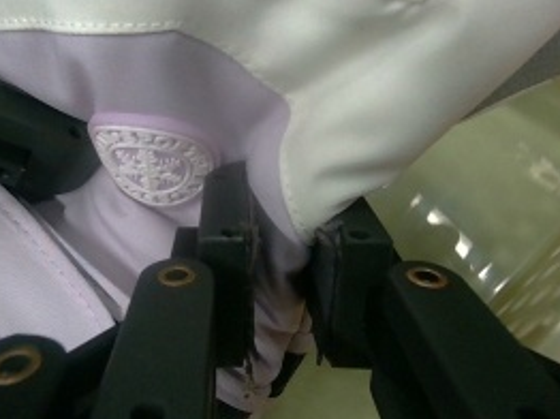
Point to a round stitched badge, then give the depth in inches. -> [152, 159], 3.4 in
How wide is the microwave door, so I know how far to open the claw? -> Microwave door not visible.
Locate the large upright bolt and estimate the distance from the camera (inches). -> No large upright bolt in this image.
